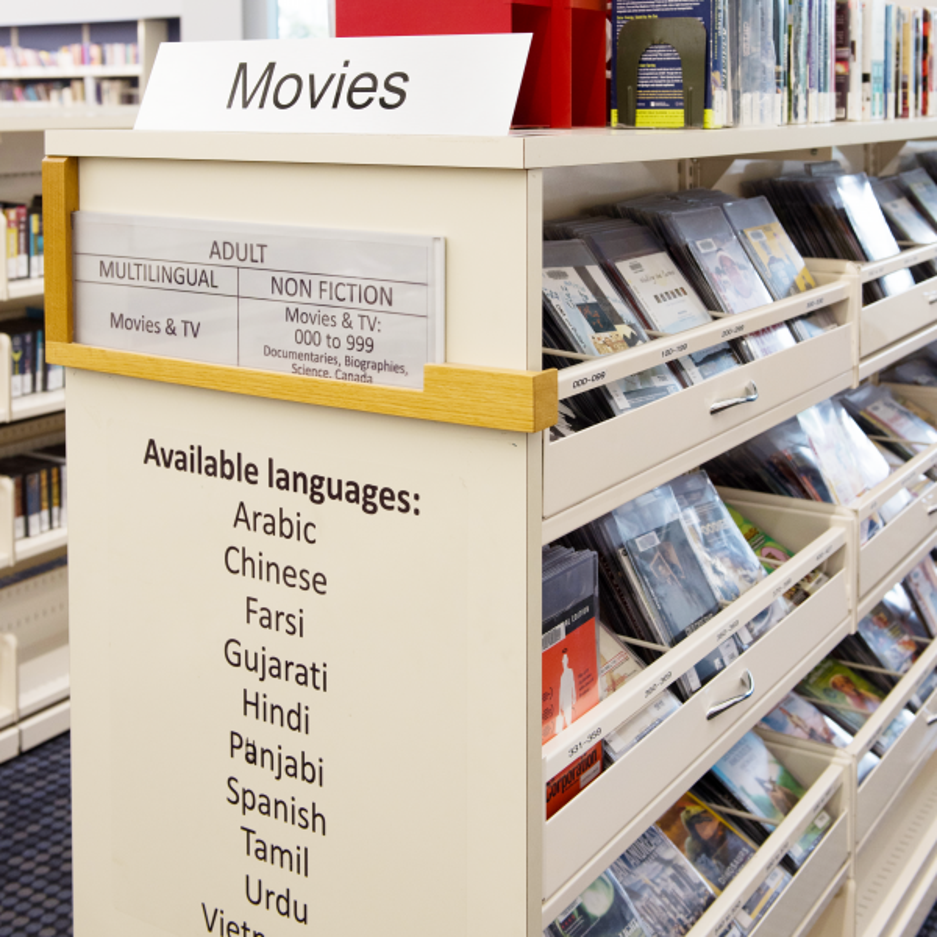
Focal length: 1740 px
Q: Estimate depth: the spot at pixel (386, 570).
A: about 4.6 feet
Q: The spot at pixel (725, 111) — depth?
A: about 5.4 feet
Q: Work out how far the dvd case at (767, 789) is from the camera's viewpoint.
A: about 6.4 feet
